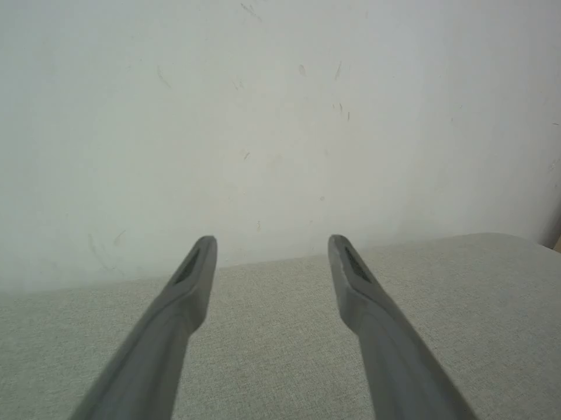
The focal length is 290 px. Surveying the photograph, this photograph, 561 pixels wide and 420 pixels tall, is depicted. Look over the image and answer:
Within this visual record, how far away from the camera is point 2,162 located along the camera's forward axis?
35.8 cm

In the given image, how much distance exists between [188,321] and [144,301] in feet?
0.824

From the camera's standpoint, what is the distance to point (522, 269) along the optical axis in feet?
1.354

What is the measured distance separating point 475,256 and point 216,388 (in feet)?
1.418

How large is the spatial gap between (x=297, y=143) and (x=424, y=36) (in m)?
0.271

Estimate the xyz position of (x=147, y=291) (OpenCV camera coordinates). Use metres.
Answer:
(-0.145, 0.089, 0.308)

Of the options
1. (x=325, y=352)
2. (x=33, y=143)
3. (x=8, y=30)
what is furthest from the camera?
(x=33, y=143)

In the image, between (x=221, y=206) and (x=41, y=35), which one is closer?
(x=41, y=35)

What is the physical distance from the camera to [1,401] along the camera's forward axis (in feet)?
0.580

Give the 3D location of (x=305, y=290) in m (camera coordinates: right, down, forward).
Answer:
(0.028, 0.092, 0.325)

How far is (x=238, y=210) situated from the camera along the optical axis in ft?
1.635

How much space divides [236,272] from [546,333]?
34.9cm

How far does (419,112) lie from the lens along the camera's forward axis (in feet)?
1.729

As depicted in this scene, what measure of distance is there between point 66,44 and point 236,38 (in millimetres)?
201

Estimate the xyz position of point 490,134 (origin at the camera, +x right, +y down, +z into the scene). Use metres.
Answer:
(0.452, -0.164, 0.605)

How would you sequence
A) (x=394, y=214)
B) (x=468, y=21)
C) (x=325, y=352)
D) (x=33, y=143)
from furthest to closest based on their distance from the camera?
(x=394, y=214) → (x=468, y=21) → (x=33, y=143) → (x=325, y=352)

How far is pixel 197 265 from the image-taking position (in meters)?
0.087

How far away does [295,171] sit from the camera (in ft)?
1.643

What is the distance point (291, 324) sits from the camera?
268 mm

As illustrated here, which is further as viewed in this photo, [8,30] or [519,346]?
[8,30]

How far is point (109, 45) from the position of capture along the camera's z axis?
0.346 m

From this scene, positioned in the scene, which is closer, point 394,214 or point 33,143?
point 33,143

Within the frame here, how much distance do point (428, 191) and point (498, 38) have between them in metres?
0.304
